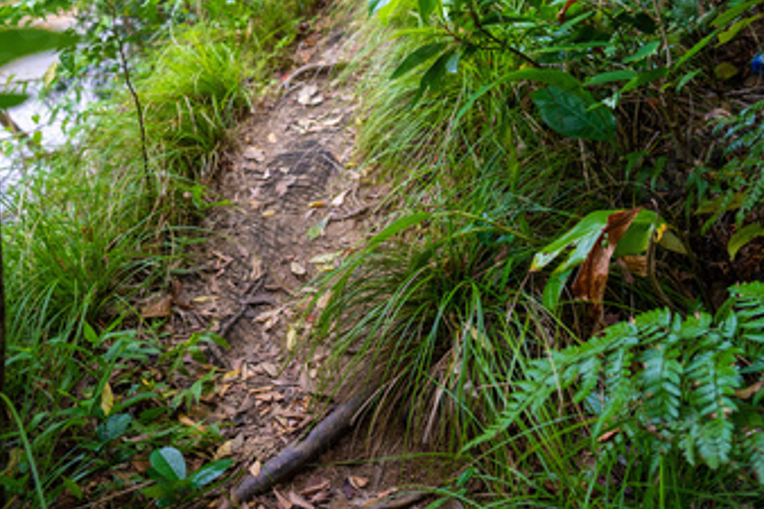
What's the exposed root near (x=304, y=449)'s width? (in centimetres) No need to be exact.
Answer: 6 centimetres
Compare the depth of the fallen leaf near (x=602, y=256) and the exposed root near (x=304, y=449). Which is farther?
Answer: the exposed root
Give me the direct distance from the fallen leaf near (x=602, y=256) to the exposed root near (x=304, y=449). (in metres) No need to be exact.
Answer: 0.81 metres
